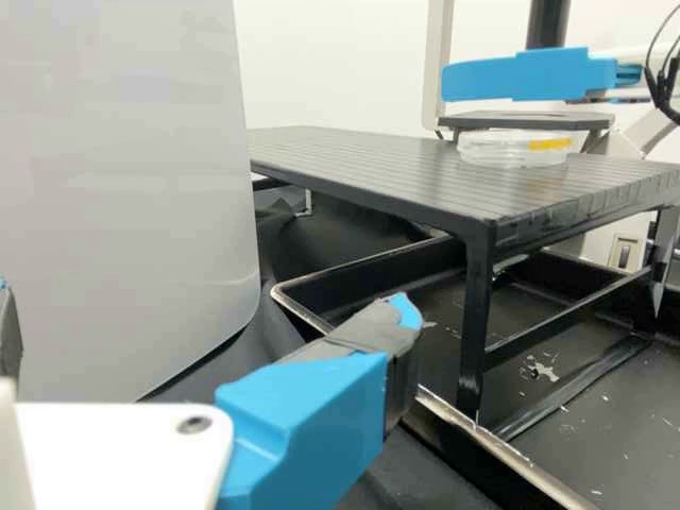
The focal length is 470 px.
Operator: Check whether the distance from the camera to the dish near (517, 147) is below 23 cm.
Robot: no
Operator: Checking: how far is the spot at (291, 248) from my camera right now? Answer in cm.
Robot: 56.6 cm, roughly.
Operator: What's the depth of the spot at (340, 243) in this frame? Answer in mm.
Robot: About 582 mm.
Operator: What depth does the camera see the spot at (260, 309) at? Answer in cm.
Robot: 37.7 cm from the camera.
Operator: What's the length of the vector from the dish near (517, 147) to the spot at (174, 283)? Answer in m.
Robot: Roughly 0.248 m in a straight line.
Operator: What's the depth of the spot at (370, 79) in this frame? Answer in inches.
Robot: Approximately 33.0 in.
